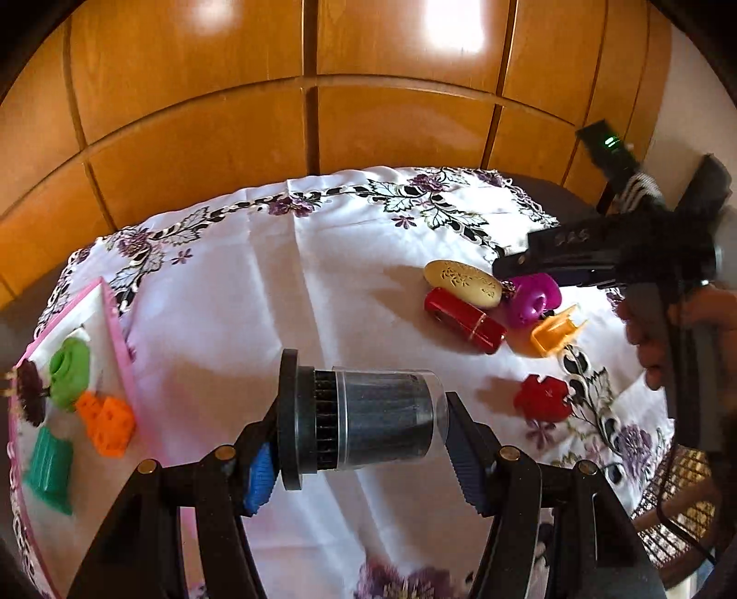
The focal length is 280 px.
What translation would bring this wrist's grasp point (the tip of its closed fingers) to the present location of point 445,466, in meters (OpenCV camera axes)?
(0.049, 0.055, 0.026)

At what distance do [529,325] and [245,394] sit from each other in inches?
9.35

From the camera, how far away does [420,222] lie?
33.0 centimetres

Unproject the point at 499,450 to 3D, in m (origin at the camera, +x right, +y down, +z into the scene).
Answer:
(0.040, 0.039, 0.073)

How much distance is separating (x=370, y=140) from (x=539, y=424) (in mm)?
491

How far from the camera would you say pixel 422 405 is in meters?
0.104

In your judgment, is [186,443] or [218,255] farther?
[218,255]

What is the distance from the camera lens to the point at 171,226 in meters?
0.307

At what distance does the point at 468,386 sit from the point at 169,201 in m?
0.510

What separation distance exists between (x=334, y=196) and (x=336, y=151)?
0.151 m

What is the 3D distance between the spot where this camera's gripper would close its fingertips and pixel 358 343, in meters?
0.086

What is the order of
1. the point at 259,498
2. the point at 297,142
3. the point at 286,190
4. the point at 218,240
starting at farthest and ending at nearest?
the point at 297,142 > the point at 286,190 > the point at 218,240 > the point at 259,498

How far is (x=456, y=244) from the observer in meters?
0.309

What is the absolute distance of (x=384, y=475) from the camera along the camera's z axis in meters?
0.153

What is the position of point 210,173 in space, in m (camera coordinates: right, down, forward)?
(-0.255, -0.243, 0.367)

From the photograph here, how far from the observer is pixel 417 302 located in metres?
0.247

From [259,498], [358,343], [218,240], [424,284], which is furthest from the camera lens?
[218,240]

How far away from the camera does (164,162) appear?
1.016 ft

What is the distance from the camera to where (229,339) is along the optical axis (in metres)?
0.205

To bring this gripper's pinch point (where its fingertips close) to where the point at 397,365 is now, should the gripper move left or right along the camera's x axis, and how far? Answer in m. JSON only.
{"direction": "right", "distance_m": 0.023}

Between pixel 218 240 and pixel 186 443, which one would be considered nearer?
pixel 186 443

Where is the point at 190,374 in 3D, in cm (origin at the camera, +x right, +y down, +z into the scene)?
(-13.2, 3.9, 18.1)

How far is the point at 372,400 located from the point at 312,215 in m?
0.281

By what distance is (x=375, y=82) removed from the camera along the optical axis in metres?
0.344

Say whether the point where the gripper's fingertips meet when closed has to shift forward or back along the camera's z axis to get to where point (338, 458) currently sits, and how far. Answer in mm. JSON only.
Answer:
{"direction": "back", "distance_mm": 37}

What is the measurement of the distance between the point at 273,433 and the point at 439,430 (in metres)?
0.062

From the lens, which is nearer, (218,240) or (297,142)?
(218,240)
